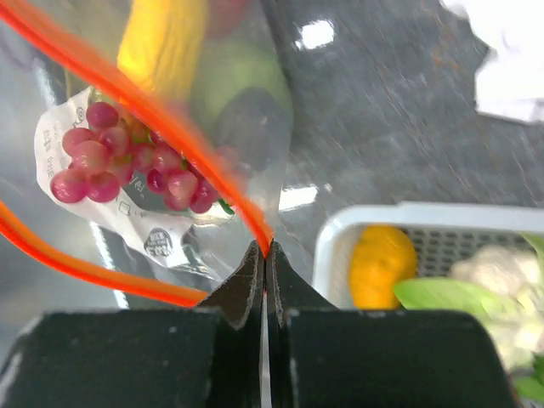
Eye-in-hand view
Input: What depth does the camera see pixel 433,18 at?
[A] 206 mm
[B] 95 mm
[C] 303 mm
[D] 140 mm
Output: C
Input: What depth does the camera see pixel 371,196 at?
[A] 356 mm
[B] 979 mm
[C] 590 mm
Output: A
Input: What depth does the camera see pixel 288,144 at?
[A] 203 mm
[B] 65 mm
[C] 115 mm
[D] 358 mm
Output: D
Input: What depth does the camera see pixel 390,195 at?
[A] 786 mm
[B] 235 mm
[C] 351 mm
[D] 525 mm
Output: C
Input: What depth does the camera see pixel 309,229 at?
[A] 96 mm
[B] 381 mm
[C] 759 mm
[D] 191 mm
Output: B
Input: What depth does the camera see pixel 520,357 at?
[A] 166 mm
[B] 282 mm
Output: B
